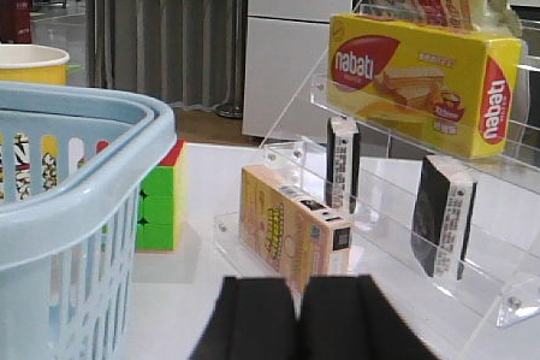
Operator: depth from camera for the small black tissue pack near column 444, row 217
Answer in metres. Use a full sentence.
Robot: The small black tissue pack near column 444, row 217 appears at a camera distance of 0.408 metres.
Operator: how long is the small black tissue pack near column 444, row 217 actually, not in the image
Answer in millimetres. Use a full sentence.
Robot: In real life, the small black tissue pack near column 444, row 217 is about 86 millimetres long.
